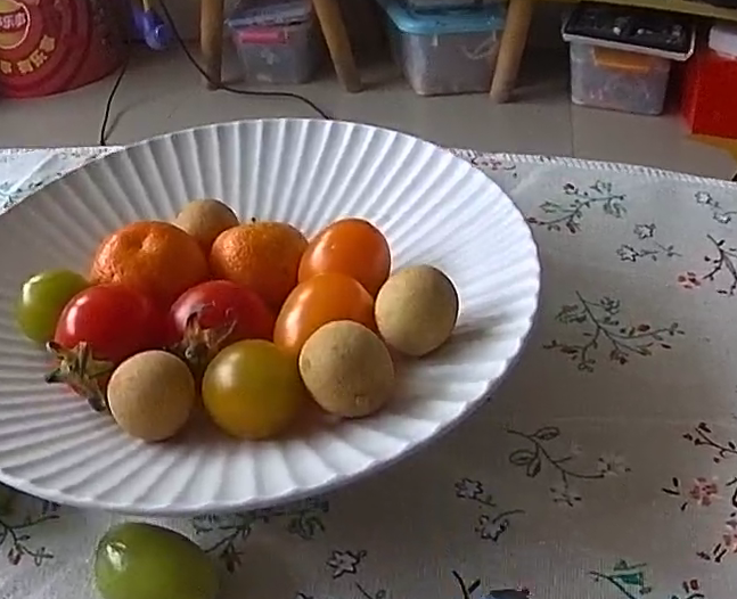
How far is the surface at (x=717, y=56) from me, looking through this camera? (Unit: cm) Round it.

107 cm

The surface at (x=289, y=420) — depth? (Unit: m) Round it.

0.23 m

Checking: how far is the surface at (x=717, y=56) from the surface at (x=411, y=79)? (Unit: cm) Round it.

45 cm

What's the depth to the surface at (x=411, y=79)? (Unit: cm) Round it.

124 cm

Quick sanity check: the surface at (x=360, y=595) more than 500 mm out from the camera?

nope

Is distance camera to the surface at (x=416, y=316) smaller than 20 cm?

nope

